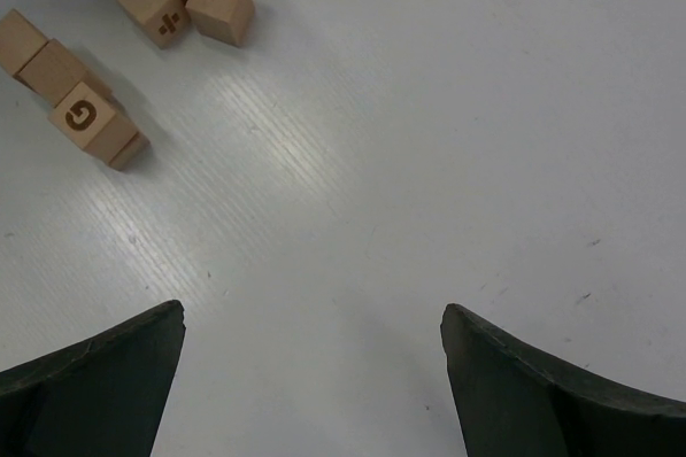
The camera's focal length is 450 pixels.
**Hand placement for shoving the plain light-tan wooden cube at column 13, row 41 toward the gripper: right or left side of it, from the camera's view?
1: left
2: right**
1

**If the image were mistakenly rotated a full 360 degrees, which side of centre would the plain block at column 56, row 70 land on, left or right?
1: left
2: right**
1

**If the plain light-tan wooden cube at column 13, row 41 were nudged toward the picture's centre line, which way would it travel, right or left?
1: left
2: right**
2

